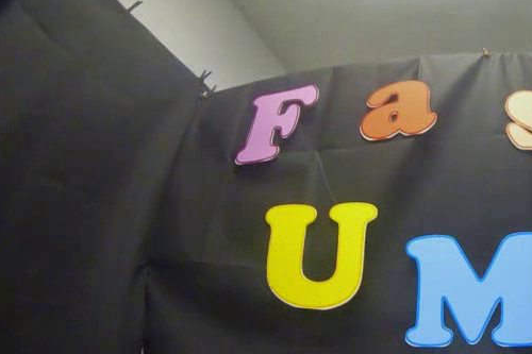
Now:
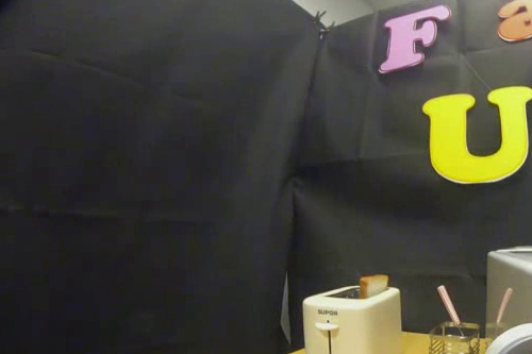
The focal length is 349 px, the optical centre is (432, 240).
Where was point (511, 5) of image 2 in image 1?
[383, 92]
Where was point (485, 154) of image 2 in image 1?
[319, 279]
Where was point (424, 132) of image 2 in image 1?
[263, 243]
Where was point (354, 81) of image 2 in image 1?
[212, 168]
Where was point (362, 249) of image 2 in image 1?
[204, 353]
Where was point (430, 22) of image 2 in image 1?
[295, 107]
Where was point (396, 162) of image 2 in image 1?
[236, 271]
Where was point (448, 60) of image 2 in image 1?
[302, 157]
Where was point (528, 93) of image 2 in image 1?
[372, 211]
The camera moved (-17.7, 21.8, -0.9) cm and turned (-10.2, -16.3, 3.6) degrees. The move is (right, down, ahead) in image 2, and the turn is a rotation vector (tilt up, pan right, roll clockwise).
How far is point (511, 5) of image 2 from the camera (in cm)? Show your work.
Same point in image 1: (383, 92)
Lens distortion: too large to triangulate
Depth ≈ 90.7 cm
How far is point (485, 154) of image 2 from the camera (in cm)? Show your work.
Same point in image 1: (319, 279)
Lens distortion: too large to triangulate
Depth ≈ 89.1 cm
